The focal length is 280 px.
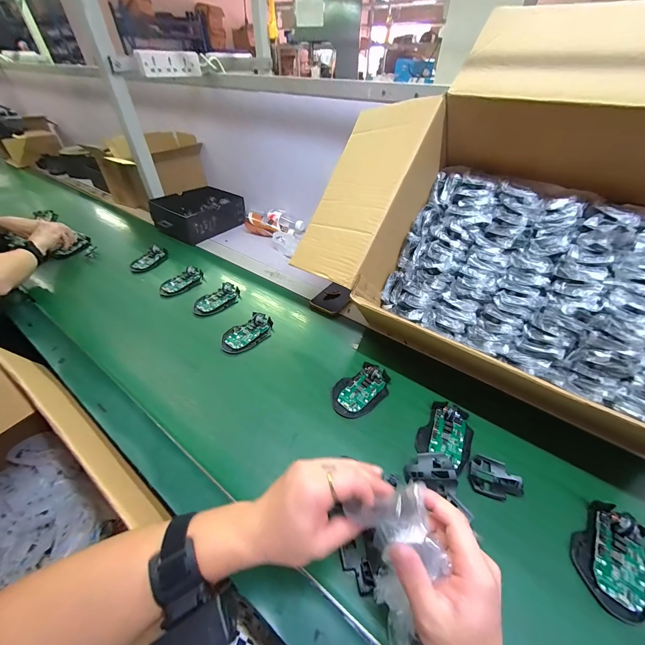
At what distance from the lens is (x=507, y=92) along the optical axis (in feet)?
1.356

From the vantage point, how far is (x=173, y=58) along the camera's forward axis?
723 mm

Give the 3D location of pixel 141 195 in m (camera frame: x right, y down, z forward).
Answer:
(-0.665, -0.465, 1.040)

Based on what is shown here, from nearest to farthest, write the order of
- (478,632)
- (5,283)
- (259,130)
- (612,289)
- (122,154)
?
(478,632)
(612,289)
(5,283)
(259,130)
(122,154)

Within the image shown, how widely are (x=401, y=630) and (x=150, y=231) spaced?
52.40 inches

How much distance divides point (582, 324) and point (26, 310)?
1093 millimetres

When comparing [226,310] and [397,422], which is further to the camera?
[226,310]

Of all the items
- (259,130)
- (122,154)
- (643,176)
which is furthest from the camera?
(122,154)

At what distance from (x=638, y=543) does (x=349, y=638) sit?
1.171 feet

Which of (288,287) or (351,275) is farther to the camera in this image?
(288,287)

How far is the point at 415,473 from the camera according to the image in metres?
0.388

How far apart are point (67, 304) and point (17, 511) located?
43.5 cm

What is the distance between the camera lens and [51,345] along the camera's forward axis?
561 mm

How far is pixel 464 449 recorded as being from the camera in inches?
16.60

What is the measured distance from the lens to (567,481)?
14.93 inches

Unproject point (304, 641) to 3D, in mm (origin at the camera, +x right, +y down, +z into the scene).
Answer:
(-18, 320, 284)

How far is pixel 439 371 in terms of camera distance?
28.10 inches

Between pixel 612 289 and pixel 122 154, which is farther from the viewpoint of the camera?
pixel 122 154

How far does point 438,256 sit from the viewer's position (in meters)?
0.556

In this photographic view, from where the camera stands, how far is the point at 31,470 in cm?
60.6

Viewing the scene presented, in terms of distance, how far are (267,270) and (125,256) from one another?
63.4 centimetres

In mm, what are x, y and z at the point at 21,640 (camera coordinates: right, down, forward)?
(-222, 235, 209)

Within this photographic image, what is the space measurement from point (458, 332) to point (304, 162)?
0.684 metres
